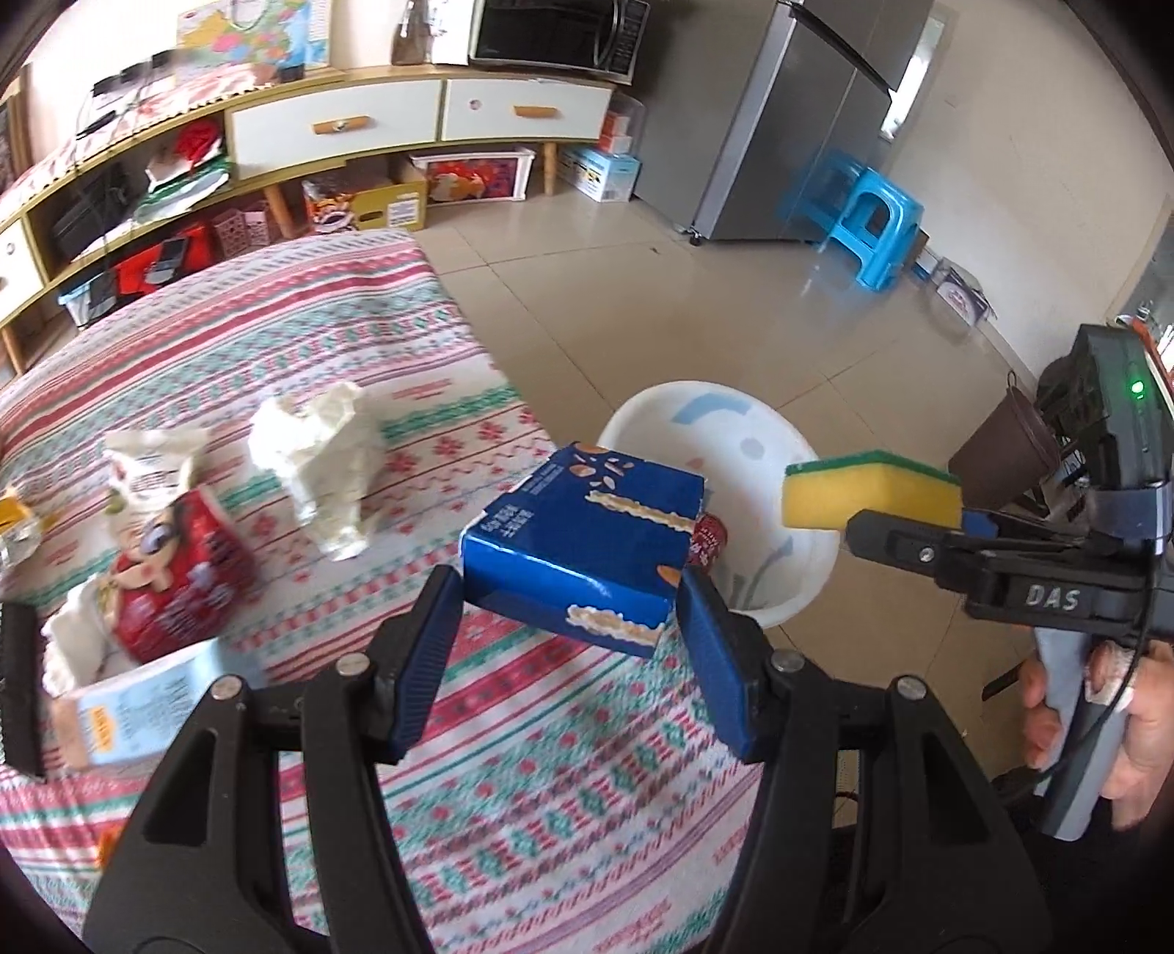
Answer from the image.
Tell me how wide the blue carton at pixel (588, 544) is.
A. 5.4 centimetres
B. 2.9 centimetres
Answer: A
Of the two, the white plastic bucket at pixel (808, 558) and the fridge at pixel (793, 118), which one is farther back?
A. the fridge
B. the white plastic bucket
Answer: A
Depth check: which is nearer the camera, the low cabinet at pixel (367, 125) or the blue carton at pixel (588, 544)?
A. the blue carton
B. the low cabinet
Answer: A
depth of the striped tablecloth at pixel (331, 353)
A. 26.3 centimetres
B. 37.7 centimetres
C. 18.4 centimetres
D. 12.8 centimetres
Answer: A
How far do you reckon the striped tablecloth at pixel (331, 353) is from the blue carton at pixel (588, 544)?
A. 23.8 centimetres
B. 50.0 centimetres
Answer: A
